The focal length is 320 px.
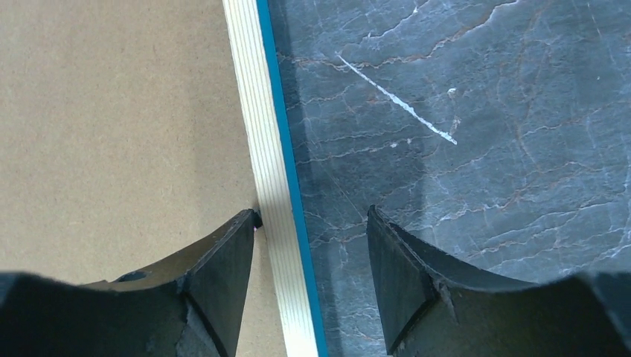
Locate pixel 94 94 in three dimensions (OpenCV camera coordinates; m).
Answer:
(-0.109, -0.043, 0.159)

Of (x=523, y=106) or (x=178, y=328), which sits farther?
(x=523, y=106)

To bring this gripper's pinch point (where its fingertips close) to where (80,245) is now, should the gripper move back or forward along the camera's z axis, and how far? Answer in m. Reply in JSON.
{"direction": "forward", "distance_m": 0.026}

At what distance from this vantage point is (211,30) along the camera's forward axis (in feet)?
0.484

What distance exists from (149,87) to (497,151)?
0.165m

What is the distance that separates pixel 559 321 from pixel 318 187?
124 mm

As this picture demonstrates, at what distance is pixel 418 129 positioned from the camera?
0.148 meters

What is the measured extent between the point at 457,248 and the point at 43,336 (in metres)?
0.152

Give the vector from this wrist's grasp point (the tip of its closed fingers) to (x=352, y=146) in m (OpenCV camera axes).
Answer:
(0.020, -0.032, 0.003)

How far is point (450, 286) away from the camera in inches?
2.41

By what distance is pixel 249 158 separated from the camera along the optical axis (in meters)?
0.153

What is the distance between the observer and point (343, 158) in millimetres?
154

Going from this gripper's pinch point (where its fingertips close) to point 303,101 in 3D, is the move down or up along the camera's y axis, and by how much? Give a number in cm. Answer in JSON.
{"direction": "up", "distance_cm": 5.4}

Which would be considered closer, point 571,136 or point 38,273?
point 571,136

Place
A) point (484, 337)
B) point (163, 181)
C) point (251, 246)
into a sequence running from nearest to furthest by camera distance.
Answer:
point (484, 337) → point (251, 246) → point (163, 181)

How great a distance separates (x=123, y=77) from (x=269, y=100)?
76 mm

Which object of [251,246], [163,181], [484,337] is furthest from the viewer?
[163,181]

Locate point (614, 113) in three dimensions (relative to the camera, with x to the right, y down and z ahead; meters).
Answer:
(0.128, -0.028, 0.136)

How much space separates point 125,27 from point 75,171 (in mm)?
79

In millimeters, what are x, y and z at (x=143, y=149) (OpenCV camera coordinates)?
(-84, -15, 159)

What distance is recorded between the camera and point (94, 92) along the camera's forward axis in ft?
0.520

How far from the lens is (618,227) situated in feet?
0.463

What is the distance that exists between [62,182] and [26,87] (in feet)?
0.167

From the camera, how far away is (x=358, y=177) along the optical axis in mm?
154

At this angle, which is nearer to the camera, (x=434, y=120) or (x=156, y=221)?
(x=434, y=120)

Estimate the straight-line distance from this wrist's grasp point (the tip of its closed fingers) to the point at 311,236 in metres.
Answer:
0.017

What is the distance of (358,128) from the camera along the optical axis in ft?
0.497
